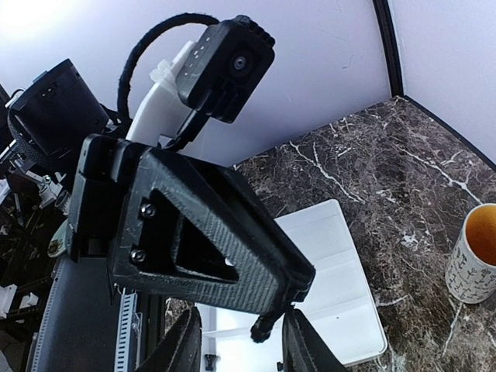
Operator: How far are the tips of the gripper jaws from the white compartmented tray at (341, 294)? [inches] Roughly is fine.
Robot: about 13 inches
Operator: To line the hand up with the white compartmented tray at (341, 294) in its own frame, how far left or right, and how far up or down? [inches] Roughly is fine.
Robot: right 6 inches, down 8 inches
